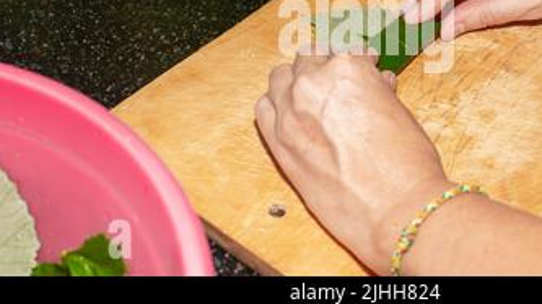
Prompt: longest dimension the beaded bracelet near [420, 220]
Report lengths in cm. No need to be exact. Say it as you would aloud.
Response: Six centimetres

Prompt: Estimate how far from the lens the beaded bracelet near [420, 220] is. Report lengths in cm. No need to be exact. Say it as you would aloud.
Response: Eighty-one centimetres

